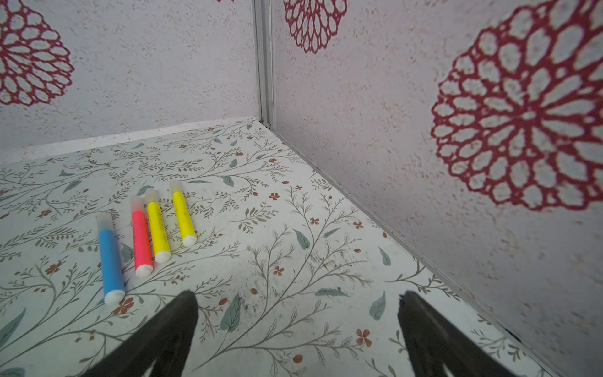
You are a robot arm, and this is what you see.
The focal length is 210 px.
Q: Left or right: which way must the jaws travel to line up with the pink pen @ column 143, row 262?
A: left
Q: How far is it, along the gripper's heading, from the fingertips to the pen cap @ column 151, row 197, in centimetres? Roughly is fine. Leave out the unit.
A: 22
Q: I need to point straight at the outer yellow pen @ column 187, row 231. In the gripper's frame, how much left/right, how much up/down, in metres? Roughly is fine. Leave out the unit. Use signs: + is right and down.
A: [-0.14, 0.08]
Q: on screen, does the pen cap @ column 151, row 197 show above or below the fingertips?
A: above
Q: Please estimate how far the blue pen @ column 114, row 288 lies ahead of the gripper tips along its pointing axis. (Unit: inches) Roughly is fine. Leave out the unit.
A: 3
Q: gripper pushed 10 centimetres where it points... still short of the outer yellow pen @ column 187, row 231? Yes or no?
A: yes
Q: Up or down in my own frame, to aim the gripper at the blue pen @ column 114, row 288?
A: down
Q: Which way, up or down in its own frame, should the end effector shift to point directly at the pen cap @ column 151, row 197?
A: down
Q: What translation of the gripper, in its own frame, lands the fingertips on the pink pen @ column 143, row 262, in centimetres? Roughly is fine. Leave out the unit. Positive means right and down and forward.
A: [-17, 9, 11]
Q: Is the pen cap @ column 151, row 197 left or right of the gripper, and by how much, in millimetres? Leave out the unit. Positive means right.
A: -223
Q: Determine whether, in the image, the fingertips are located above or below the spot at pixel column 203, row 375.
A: above
